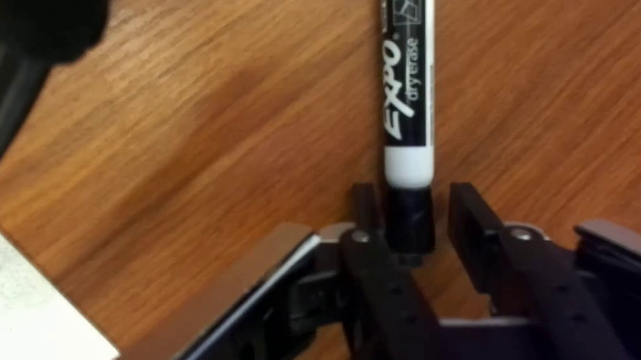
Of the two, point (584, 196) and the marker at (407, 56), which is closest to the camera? marker at (407, 56)
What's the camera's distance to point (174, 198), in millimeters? 163
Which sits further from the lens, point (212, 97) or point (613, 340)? point (212, 97)
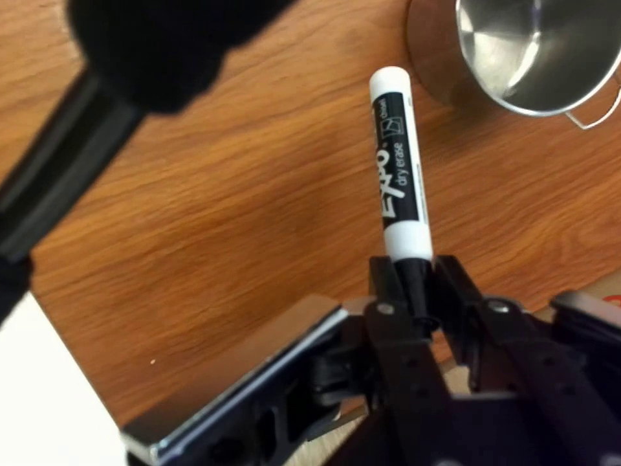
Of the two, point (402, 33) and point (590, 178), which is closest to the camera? point (402, 33)
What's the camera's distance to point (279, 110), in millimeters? 263
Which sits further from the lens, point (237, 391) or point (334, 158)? point (334, 158)
